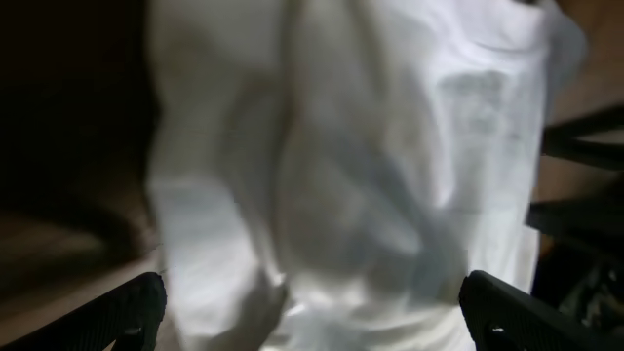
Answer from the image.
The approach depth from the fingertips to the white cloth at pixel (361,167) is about 5.5 cm.
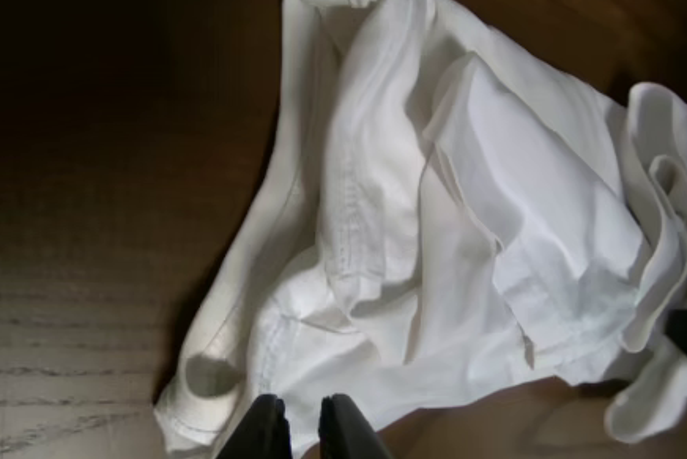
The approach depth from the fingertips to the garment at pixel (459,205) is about 10.7 cm.
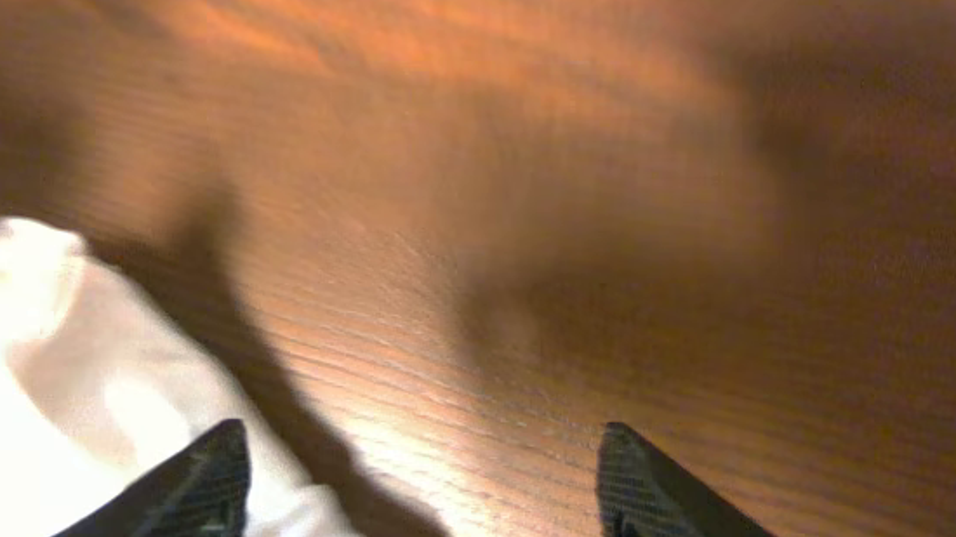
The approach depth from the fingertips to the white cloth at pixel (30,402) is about 5.7 cm.
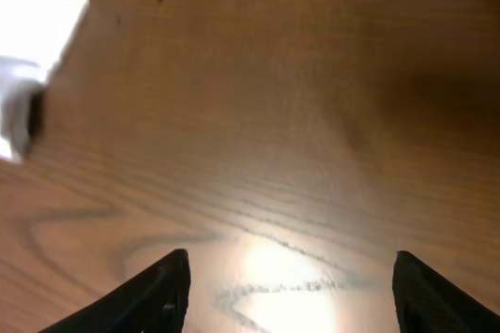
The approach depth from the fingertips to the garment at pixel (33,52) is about 19.0 cm.
